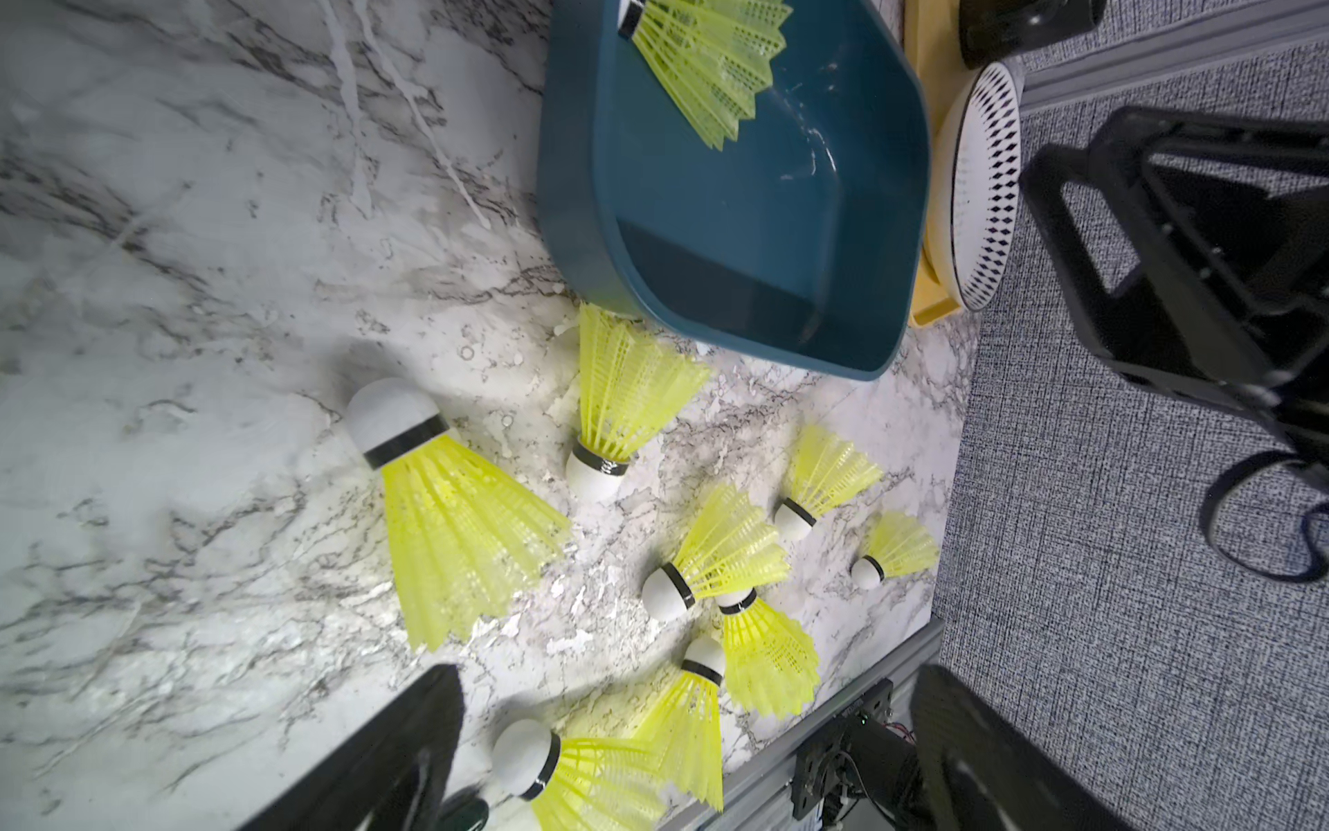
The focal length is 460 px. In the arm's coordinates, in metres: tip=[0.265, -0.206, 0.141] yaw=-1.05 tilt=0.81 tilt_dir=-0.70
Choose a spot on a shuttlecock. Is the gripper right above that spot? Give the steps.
Shuttlecock: pixel (639, 382)
Going straight down, the gripper lands at: (508, 554)
Offset right in the picture ≈ 0.060 m
Offset up in the picture ≈ 0.045 m
Picture right, in the arm's axes = (cos(yaw), sin(yaw)) = (cos(-1.05), sin(-1.05)) = (0.498, -0.867)
Picture up, in the arm's axes = (-sin(yaw), cos(yaw)) = (0.867, 0.498)
Move = offset right * picture right + offset up * picture up = 0.060 * (0.498, -0.867) + 0.045 * (0.867, 0.498) = (0.069, -0.030) m
Target = tip + move = (0.265, -0.206) + (0.069, -0.030) = (0.334, -0.236) m
Distance to move = sqrt(0.069^2 + (-0.030)^2) = 0.075 m
Lined up (within 0.02 m)? 0.075 >= 0.02, so no
